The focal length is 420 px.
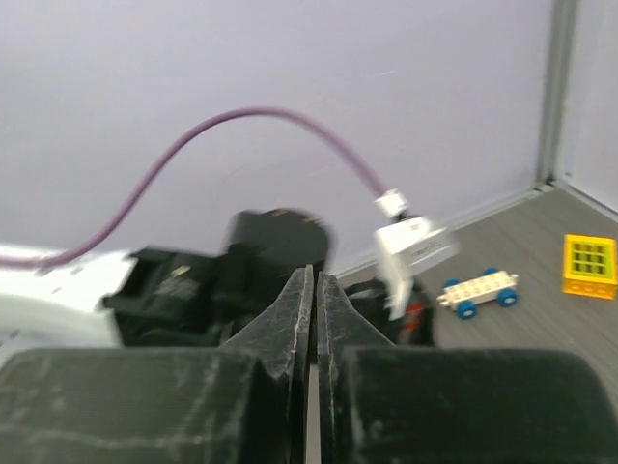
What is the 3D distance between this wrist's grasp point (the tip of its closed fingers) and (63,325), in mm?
242

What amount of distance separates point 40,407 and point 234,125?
625 mm

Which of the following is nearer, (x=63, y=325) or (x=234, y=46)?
(x=63, y=325)

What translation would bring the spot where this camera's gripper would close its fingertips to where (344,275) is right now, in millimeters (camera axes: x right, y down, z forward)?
(62, 62, 603)

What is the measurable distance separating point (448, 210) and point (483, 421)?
85.0cm

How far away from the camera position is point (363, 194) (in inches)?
29.81

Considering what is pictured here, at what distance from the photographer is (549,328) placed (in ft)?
1.846

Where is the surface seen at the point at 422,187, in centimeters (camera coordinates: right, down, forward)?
(21.5, -8.5, 78.5)

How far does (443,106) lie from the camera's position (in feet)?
2.308

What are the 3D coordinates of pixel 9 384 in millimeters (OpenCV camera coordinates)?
(-24, 12, 33)

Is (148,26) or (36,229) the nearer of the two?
(148,26)

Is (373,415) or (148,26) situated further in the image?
(148,26)

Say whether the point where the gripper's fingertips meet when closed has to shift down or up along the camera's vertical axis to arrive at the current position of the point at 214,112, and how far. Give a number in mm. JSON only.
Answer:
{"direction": "up", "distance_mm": 190}

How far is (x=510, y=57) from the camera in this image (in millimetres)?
686

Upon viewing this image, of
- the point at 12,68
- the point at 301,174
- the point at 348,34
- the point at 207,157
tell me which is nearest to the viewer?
the point at 12,68

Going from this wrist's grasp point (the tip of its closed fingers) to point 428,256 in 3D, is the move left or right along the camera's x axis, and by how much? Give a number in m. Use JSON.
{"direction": "right", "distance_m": 0.083}

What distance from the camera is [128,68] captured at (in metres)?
0.549

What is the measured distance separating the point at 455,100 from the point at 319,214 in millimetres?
305

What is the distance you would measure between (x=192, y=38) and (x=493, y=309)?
1.863 ft

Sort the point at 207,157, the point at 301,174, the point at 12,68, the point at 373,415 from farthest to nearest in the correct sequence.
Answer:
the point at 301,174 → the point at 207,157 → the point at 12,68 → the point at 373,415

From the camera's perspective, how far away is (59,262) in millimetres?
314

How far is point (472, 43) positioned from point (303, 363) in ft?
2.337

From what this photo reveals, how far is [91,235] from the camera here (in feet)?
2.170

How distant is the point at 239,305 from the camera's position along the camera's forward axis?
0.927 feet

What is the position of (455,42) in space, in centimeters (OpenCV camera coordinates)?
(23.0, -29.9, 64.6)

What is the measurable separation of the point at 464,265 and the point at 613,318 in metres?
0.218

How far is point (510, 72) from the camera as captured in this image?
2.300ft
